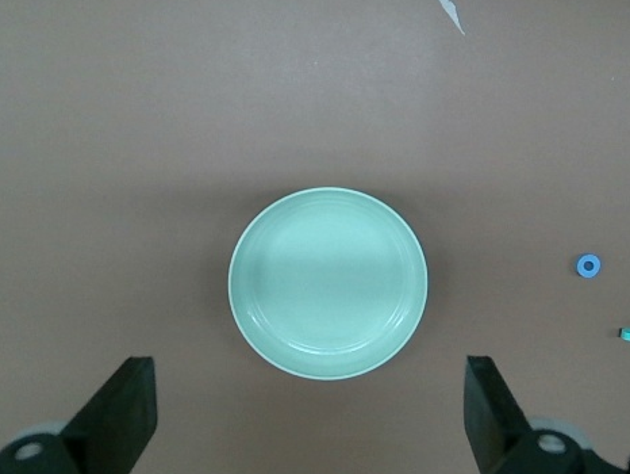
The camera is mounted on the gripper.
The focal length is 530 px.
How much reach is still needed along the approach axis to get level with the green plate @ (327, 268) (centimeters)? Number only.
37.5
gripper axis vs the green plate: inside 4 centimeters? (Y/N)
N
